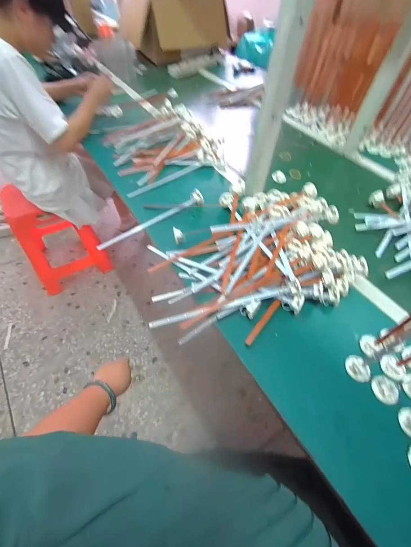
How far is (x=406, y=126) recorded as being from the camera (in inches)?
31.61

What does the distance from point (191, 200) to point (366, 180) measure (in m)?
0.529

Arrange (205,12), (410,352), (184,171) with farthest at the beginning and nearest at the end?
(205,12), (184,171), (410,352)

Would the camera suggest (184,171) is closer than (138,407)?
Yes

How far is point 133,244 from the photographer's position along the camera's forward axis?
1511 millimetres

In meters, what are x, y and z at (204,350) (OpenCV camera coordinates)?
(-0.005, 0.349, 1.153)

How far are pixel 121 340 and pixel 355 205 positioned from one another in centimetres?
107.3

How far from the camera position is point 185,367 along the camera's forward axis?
1.142 meters

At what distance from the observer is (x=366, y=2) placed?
4.572ft

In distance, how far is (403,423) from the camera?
1.270 feet

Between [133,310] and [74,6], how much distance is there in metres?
1.693

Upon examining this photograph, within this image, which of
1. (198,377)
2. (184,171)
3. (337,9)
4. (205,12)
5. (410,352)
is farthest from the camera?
(337,9)

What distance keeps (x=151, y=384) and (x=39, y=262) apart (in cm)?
76.8

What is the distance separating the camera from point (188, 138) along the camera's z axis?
830 mm

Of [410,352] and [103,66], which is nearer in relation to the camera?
[410,352]

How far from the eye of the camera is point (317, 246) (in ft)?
1.859

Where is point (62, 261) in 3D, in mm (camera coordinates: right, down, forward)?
(-880, -76, 1569)

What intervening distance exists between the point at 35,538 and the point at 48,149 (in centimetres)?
104.3

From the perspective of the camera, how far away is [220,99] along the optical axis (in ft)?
3.544

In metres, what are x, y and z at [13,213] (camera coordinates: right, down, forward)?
(-0.799, -0.248, 1.060)

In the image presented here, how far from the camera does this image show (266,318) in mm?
476

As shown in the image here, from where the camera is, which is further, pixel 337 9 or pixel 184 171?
pixel 337 9

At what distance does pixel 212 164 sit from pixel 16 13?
629mm
